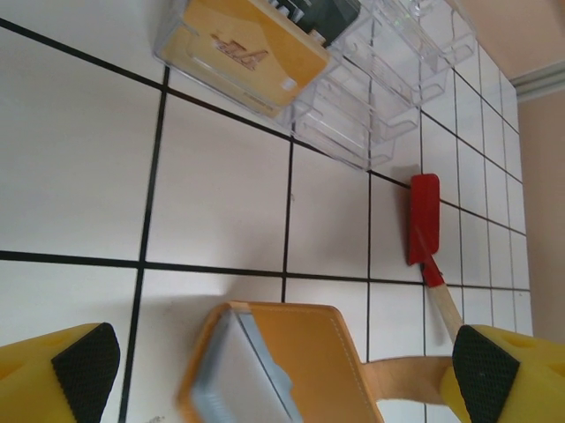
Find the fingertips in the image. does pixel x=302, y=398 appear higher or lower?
Lower.
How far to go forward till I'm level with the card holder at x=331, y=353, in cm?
5.5 cm.
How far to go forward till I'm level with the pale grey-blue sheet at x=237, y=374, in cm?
5.9 cm.
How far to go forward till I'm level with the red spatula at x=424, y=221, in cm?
25.3 cm.
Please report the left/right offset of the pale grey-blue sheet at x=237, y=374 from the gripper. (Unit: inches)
Left: 1.0 in.
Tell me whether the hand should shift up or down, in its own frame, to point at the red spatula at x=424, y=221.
Down.
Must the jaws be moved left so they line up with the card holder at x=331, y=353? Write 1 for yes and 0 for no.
0
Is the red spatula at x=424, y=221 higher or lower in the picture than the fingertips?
Higher.
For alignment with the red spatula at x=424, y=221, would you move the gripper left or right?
Right.
